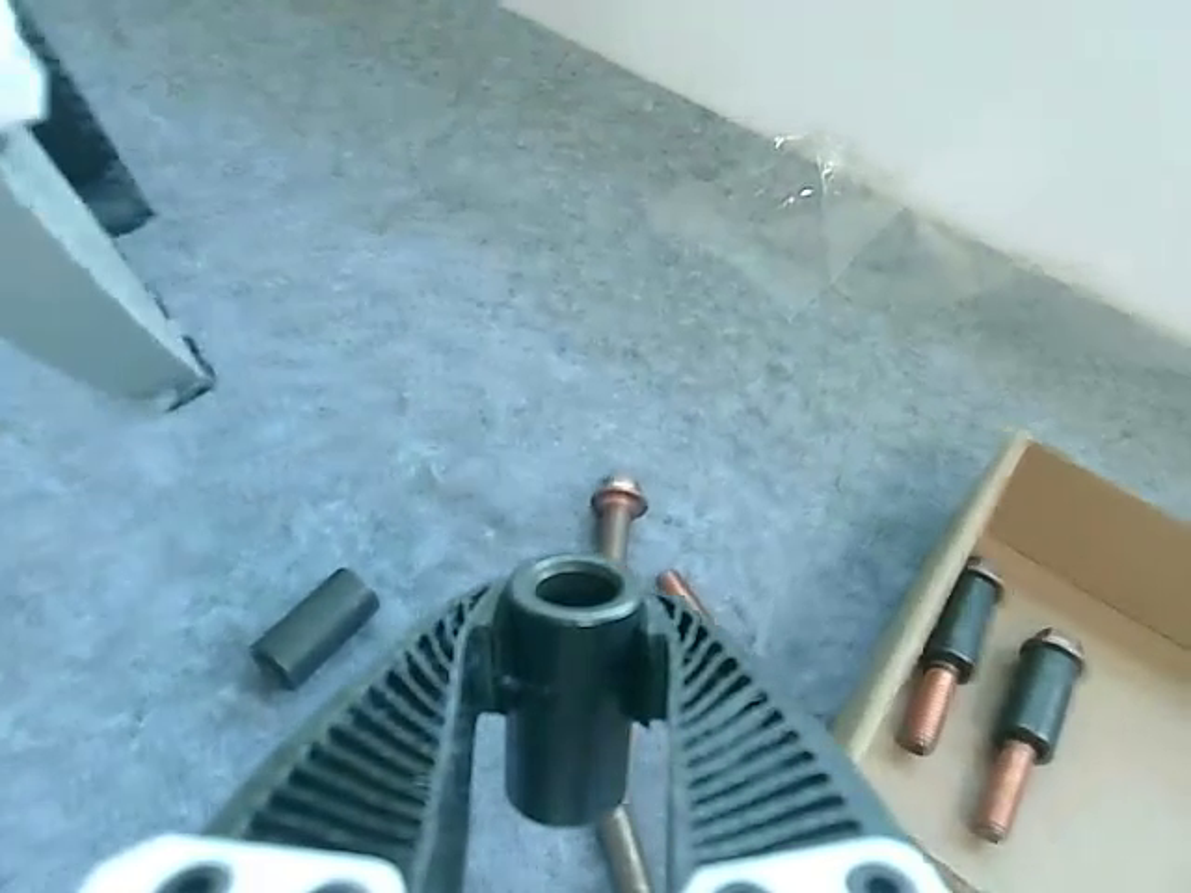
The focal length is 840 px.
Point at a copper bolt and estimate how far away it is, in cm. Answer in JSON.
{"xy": [933, 696], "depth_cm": 26.3}
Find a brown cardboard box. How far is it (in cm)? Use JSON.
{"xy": [1093, 562], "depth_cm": 30.4}
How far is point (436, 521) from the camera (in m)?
0.289
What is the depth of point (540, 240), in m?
0.404
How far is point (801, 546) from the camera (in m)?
0.309
